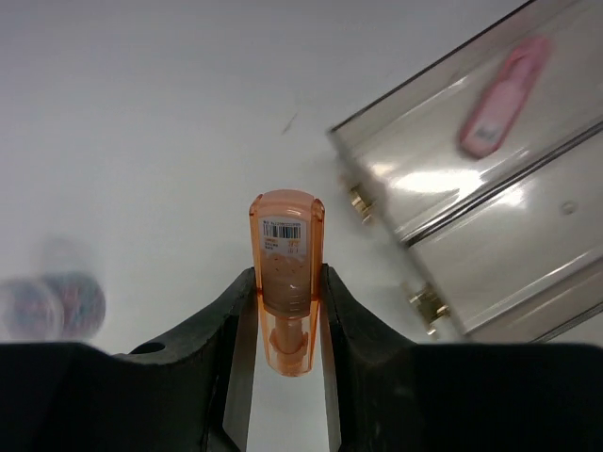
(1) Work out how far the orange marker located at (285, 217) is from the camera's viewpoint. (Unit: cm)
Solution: 12.7
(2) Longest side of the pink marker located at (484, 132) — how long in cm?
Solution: 9.3
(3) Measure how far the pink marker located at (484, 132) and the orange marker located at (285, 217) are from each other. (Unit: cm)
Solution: 18.9
